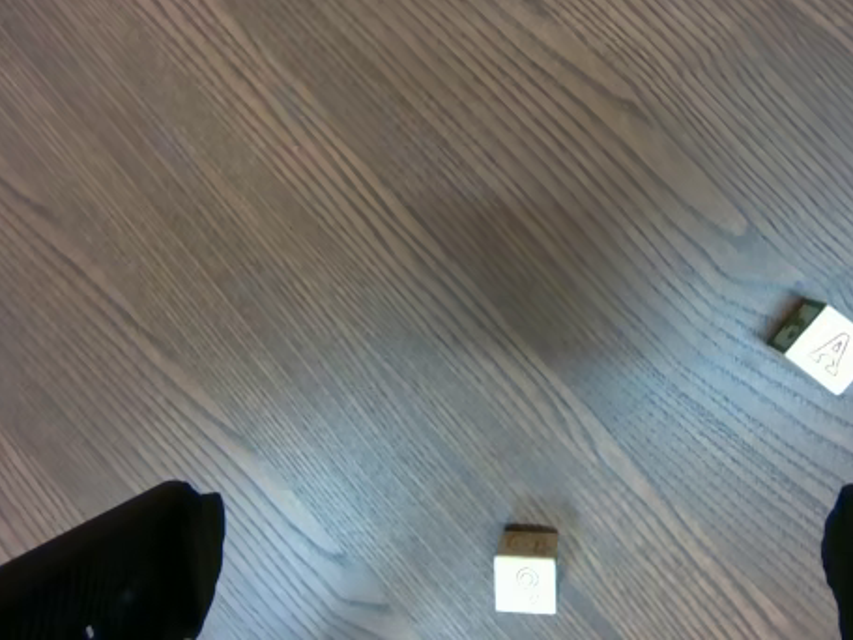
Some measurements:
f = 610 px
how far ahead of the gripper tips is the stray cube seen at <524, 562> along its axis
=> 5.6 in.
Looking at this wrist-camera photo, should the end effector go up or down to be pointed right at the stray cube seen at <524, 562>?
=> Down.
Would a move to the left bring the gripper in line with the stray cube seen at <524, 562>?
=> No.
